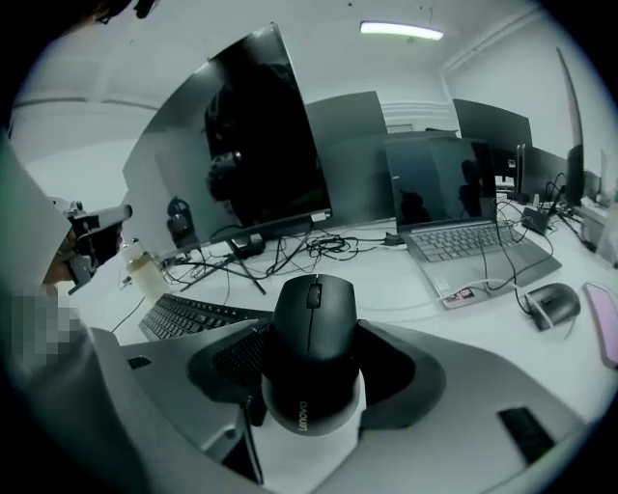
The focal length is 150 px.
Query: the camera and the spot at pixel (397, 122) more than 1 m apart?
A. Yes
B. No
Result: A
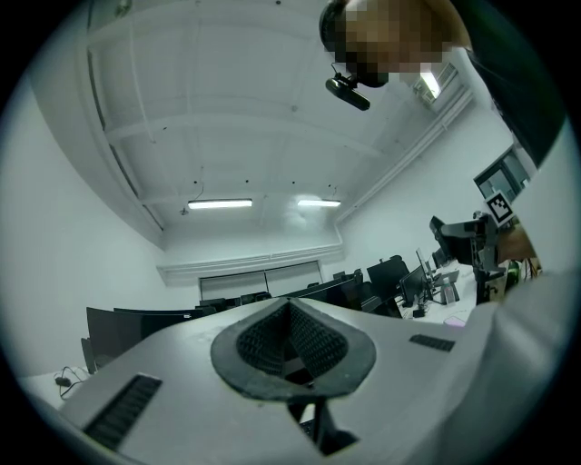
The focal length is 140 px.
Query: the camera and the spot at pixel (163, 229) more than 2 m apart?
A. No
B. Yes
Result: B
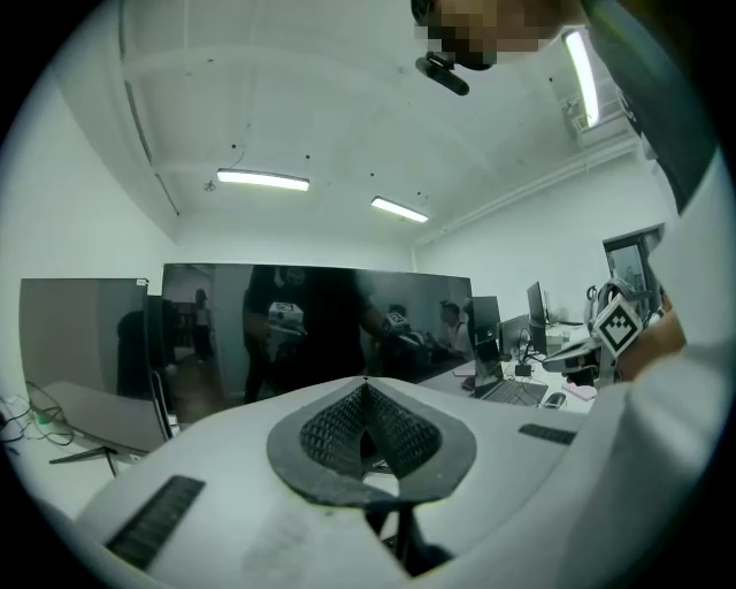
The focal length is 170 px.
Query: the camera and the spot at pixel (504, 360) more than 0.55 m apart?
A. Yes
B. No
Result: A
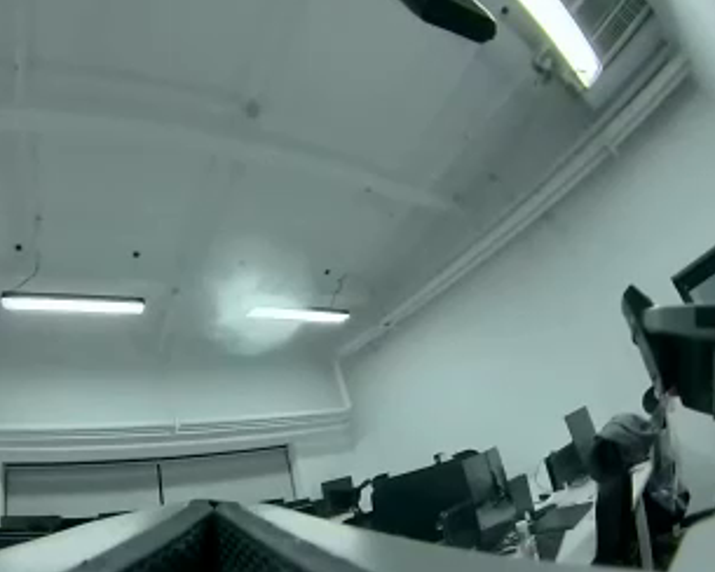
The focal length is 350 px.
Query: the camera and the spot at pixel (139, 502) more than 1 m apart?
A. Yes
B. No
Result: A
